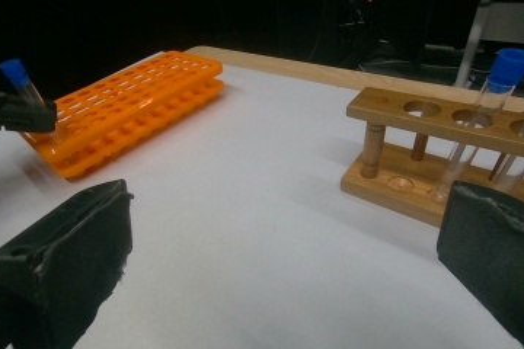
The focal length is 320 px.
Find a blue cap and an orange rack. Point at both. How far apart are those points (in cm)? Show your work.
Blue cap: at (514, 61), depth ≈ 16.2 cm
Orange rack: at (111, 114), depth ≈ 36.0 cm
Difference in the image plane ≈ 29.6 cm
Depth difference = 36.0 - 16.2 = 19.8 cm
Straight-line distance = √(difference in the image plane² + depth difference²) = √(29.6² + 19.8²) = 35.6 cm
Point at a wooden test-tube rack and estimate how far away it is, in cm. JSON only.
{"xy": [392, 176], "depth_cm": 26.3}
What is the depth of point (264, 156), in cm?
33.5
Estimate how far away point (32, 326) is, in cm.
5.7
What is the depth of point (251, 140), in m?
0.361
